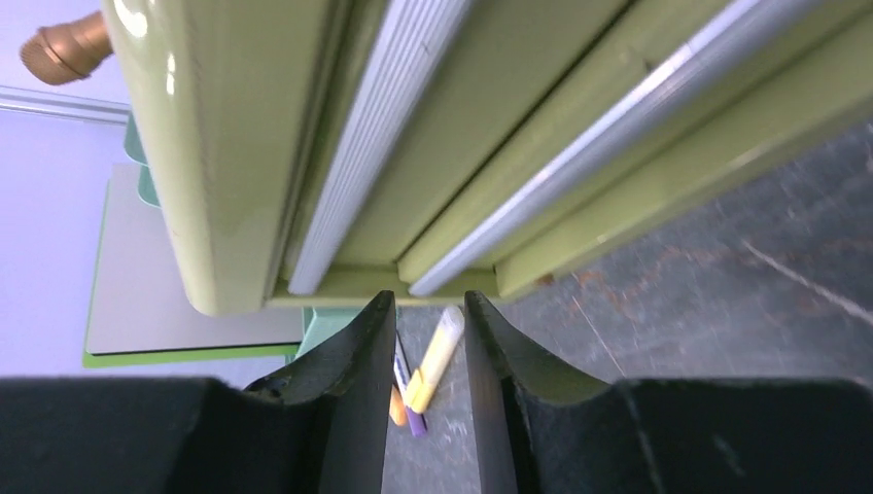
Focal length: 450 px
> What's the distance between the gripper's fingertips and the marker @ column 419, row 429 in centimetres?
28.8 centimeters
